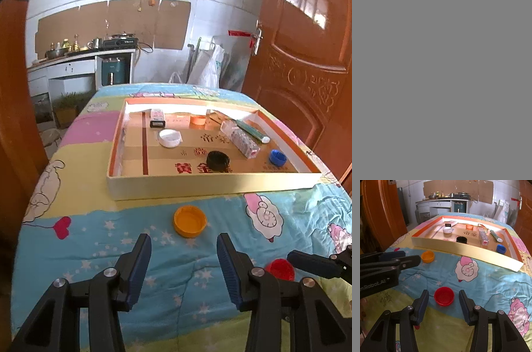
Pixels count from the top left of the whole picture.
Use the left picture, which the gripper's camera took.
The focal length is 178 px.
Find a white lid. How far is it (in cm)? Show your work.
Position in the image: (169, 138)
Opposite edges: (157, 138), (181, 138)
Span in the image = 181 - 157 = 24 px
Physical span ≈ 3.4 cm
Distance = focal length × physical span / span in the image = 178 × 3.4 / 24 = 25.2 cm
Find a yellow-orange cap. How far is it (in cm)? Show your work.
Position in the image: (190, 221)
Opposite edges: (175, 211), (202, 231)
Span in the image = √((202 - 175)² + (231 - 211)²) = 34 px
Physical span ≈ 3.1 cm
Distance = focal length × physical span / span in the image = 178 × 3.1 / 34 = 16.2 cm
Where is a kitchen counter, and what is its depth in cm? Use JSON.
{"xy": [80, 57], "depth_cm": 96.6}
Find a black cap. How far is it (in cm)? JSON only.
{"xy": [218, 160], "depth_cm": 22.6}
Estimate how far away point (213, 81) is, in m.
1.228
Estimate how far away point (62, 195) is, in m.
0.164
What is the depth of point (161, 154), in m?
0.230
